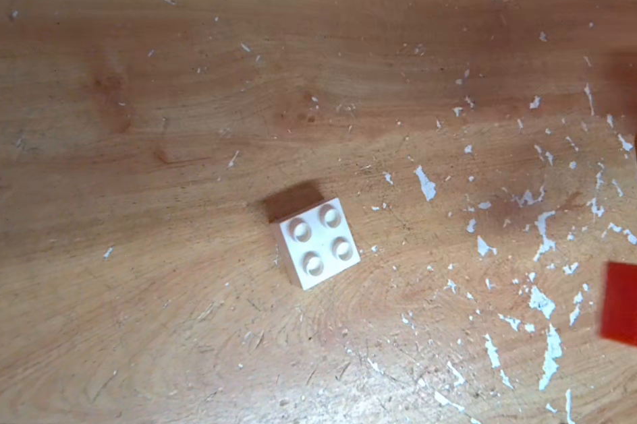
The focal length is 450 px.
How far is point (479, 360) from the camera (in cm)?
27.2
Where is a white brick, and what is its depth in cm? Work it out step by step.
Pixel: (318, 240)
Edges: (287, 259), (350, 229)
Span in the image = √((350 - 287)² + (259 - 229)²) = 70 px
Real span ≈ 3.4 cm
Depth = focal length · real span / span in the image = 450 · 3.4 / 70 = 21.9 cm
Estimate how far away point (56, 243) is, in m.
0.19
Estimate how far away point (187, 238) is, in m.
0.21
